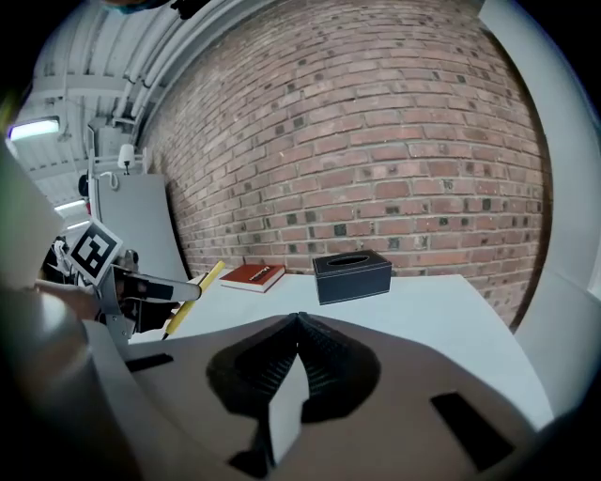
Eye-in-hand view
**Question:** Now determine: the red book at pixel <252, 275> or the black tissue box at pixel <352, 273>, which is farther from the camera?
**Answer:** the red book

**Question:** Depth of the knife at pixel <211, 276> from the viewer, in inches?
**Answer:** 7.9 in

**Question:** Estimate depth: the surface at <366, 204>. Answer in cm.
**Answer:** 41.5 cm

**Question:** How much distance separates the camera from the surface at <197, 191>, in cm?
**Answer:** 70.5 cm

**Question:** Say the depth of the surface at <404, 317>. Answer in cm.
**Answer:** 25.3 cm

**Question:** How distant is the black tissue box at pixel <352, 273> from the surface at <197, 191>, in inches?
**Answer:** 35.7 in

